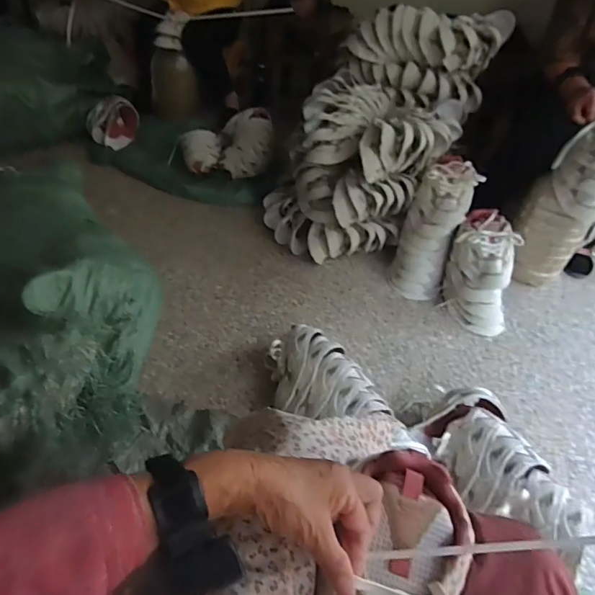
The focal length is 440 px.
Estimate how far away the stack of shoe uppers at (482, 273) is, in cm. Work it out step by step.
Edges: (496, 210), (470, 333)
Real span ≈ 33.9 cm
Apparent span = √((496 − 470)² + (333 − 210)²) = 126 px
Depth = focal length × real span / apparent span = 440 × 33.9 / 126 = 118.4 cm
